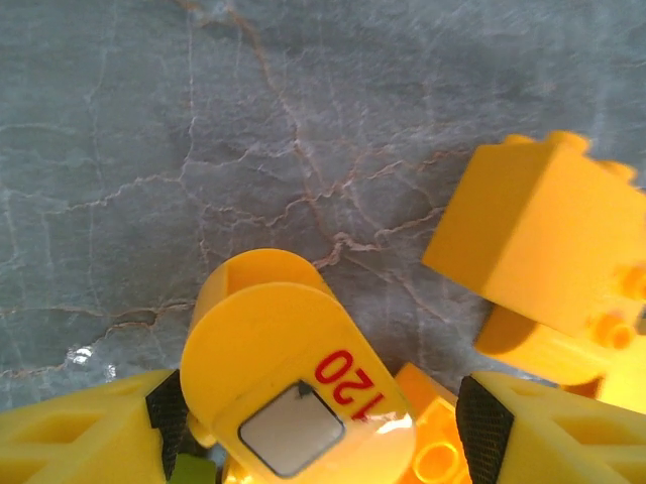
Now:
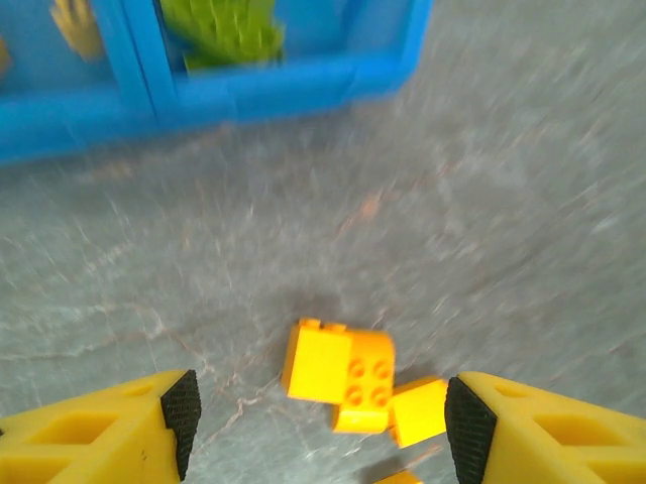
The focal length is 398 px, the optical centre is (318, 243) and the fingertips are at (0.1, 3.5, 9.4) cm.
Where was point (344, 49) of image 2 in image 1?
out of view
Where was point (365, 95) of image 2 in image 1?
out of view
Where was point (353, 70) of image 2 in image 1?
out of view
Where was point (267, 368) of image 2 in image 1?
[413, 195]
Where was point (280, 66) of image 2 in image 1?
out of view
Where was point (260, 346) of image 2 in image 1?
[417, 143]
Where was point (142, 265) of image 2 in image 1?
out of view
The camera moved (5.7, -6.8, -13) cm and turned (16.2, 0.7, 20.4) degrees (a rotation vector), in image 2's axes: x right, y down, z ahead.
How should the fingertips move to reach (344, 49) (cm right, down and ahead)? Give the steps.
Match in image 1: out of view, so can't triangulate
Estimated depth ≈ 28.6 cm
Right of the camera = (x - centre x) × depth / focal length = (344 - 318) × 28.6 / 398 = 1.9 cm
Down from the camera = (y - centre y) × depth / focal length = (49 - 243) × 28.6 / 398 = -13.9 cm
Offset = (right, down, depth) - fingertips = (1.9, -13.9, 28.6) - (0.1, 3.5, 9.4) = (1.8, -17.4, 19.2) cm
If I closed now, would that point be between the fingertips? no
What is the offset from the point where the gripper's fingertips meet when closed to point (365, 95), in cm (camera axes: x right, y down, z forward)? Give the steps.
Match in image 1: out of view, so can't triangulate
Estimated depth ≈ 26.0 cm
Right of the camera = (x - centre x) × depth / focal length = (365 - 318) × 26.0 / 398 = 3.1 cm
Down from the camera = (y - centre y) × depth / focal length = (95 - 243) × 26.0 / 398 = -9.7 cm
Offset = (right, down, depth) - fingertips = (3.1, -9.7, 26.0) - (0.1, 3.5, 9.4) = (3.0, -13.2, 16.6) cm
If I closed now, would that point be between the fingertips? no
